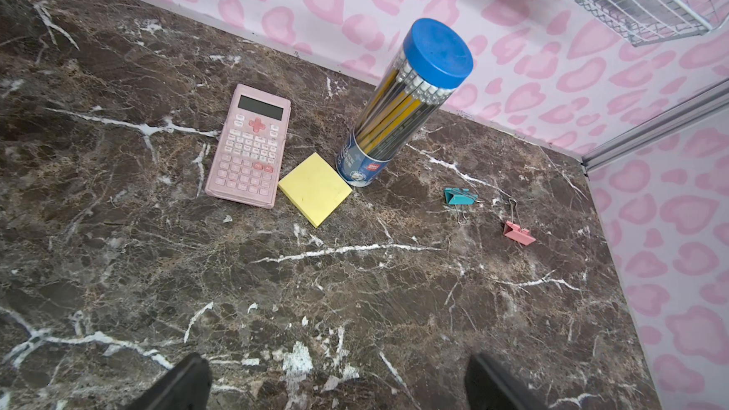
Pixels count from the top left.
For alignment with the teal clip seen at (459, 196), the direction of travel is right.
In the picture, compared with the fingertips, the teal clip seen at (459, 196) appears higher.
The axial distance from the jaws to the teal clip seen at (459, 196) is 355mm.
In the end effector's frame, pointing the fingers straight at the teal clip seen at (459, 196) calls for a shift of 201mm right and 102mm down.
